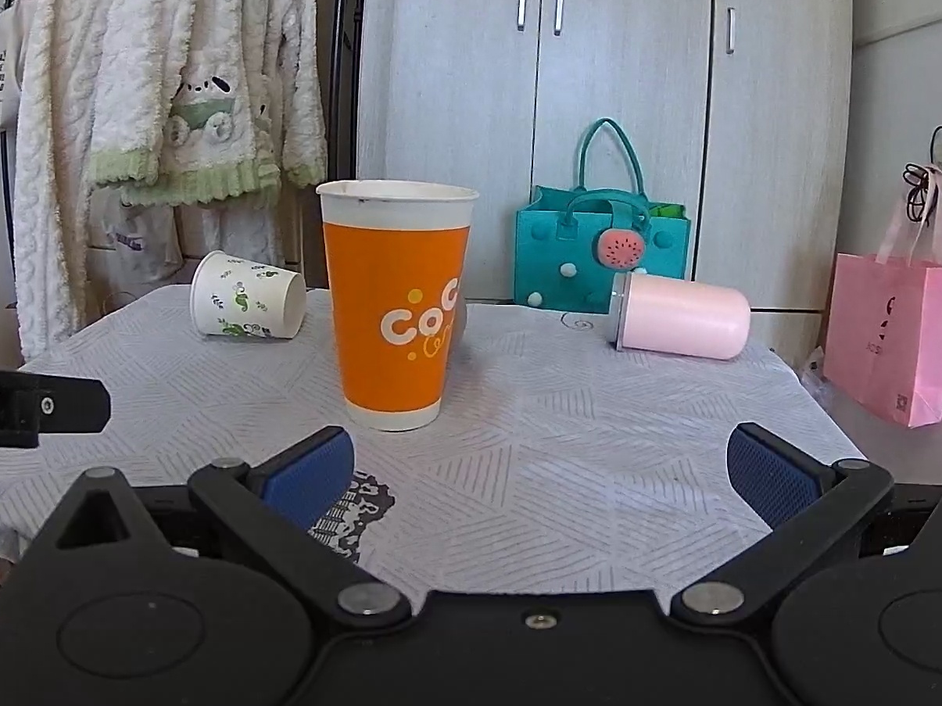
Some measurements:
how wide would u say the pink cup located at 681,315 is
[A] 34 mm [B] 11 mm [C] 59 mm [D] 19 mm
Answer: [C] 59 mm
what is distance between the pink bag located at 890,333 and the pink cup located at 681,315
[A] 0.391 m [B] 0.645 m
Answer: [B] 0.645 m
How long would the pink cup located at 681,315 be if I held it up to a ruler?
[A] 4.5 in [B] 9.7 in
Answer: [A] 4.5 in
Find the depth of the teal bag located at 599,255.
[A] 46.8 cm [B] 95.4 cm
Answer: [B] 95.4 cm
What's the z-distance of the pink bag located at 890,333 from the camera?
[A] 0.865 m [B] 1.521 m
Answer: [A] 0.865 m
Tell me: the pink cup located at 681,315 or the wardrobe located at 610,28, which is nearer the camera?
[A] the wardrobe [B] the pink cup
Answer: [B] the pink cup
